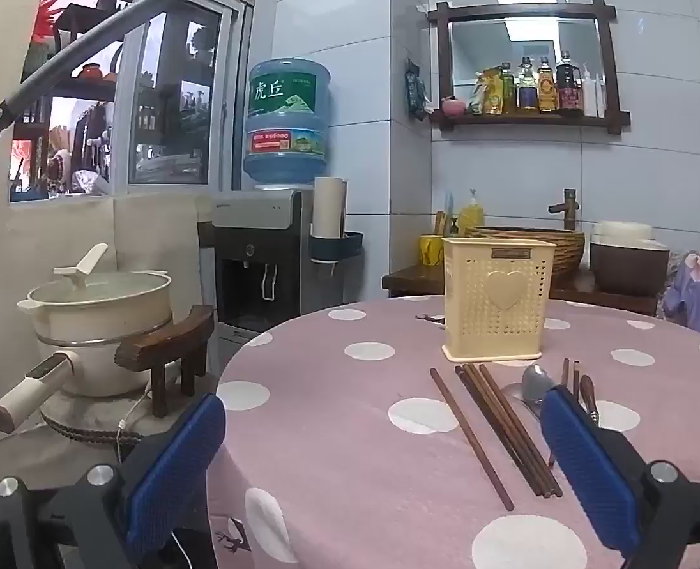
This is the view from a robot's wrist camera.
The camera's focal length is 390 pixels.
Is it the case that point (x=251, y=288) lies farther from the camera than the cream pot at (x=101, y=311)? Yep
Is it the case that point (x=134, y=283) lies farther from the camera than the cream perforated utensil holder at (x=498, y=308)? Yep
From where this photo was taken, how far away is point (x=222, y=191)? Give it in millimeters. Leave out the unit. 1262
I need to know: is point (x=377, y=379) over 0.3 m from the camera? Yep
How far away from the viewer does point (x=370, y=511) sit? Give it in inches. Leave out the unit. 8.9
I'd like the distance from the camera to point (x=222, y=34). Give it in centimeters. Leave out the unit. 110.7
